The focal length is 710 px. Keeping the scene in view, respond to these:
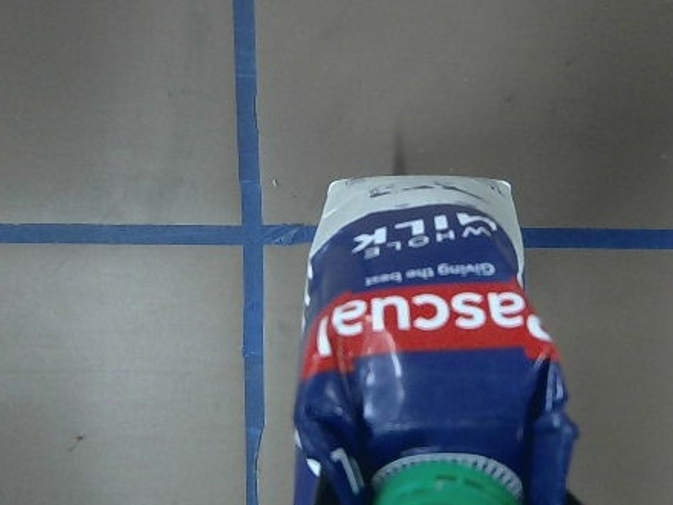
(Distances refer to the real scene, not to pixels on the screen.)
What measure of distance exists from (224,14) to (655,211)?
0.741ft

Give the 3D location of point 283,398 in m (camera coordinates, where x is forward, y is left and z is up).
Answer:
(0.372, 0.027, -0.075)

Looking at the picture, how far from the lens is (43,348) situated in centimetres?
37.7

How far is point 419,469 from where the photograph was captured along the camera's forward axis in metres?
0.14

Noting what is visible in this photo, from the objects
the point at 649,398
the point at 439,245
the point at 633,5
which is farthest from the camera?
the point at 649,398

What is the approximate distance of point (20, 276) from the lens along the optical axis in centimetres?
36.9

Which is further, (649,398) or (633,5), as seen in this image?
(649,398)

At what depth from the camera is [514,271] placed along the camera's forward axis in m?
0.17

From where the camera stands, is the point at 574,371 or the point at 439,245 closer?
the point at 439,245

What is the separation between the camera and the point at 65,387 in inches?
14.98

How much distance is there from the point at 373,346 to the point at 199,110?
222 millimetres

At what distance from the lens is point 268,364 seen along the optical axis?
1.209ft

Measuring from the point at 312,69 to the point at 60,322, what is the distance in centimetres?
18.1

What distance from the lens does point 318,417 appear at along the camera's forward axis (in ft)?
0.49

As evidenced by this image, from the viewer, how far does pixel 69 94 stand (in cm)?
34.8

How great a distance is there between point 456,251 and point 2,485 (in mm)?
331

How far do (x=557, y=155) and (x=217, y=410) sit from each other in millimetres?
215

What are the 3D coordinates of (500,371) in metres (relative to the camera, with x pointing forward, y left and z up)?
(0.147, -0.034, -0.025)

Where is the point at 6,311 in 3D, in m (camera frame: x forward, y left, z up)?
(0.374, 0.168, -0.030)

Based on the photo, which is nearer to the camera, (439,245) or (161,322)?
(439,245)

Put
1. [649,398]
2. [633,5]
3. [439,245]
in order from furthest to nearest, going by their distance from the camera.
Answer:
[649,398]
[633,5]
[439,245]

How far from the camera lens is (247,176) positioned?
1.144 ft
